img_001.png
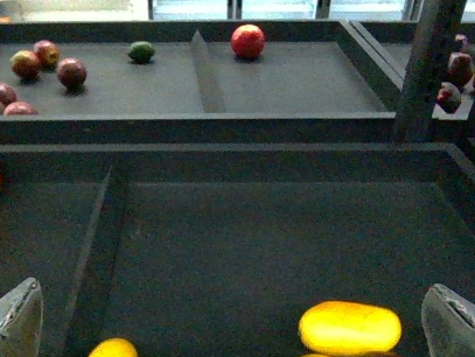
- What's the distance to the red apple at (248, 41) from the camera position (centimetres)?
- It's 141.1 cm away.
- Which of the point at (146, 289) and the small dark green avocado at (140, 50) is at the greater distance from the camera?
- It's the small dark green avocado at (140, 50).
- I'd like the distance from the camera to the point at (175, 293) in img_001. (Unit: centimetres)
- I'd estimate 64.1 cm.
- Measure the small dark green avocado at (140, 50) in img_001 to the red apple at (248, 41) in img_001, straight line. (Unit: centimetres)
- Straight line: 32.6 cm.
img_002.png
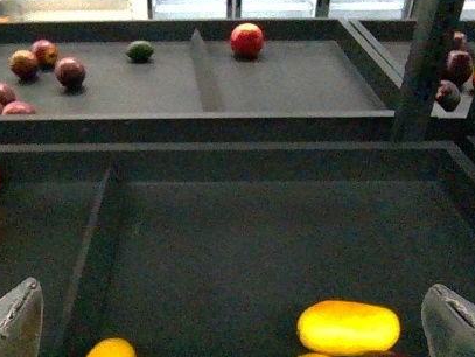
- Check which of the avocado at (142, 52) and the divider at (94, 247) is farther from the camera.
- The farther one is the avocado.
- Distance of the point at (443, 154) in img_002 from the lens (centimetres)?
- It's 87.3 cm away.
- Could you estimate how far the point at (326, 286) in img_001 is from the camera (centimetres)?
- I'd estimate 66.3 cm.
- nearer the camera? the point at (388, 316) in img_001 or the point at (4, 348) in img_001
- I'd say the point at (4, 348) in img_001.
